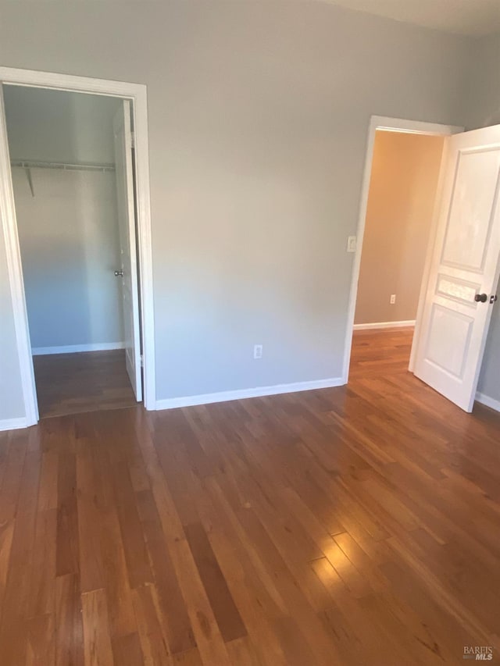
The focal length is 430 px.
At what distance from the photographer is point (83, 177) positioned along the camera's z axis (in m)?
4.12

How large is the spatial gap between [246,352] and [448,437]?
1.58 metres

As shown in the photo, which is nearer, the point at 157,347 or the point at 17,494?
the point at 17,494

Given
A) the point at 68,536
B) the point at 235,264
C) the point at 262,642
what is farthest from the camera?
the point at 235,264

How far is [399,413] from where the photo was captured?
3324mm

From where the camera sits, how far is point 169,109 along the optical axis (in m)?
2.70

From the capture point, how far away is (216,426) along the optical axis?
3023 millimetres

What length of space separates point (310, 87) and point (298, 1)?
0.50 metres

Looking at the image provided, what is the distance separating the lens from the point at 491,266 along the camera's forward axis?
3064 mm

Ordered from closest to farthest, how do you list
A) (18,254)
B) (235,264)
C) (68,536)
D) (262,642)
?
1. (262,642)
2. (68,536)
3. (18,254)
4. (235,264)

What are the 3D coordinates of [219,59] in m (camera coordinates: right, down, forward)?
(-0.19, -1.73, 2.72)

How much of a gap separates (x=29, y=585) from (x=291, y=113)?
307 cm

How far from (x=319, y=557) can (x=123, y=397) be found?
2.06m

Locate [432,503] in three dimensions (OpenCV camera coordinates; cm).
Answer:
(98, 92, 230)

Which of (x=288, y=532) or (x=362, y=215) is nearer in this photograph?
(x=288, y=532)

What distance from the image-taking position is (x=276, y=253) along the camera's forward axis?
322 centimetres

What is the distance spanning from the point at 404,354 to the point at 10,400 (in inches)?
146

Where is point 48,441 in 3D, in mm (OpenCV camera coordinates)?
(-1309, 704, 2775)

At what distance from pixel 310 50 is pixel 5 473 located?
3289 mm

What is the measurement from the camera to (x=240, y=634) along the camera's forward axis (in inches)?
61.7

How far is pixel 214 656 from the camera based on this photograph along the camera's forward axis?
4.89ft

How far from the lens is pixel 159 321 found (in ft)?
10.0

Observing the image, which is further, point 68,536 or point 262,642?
point 68,536
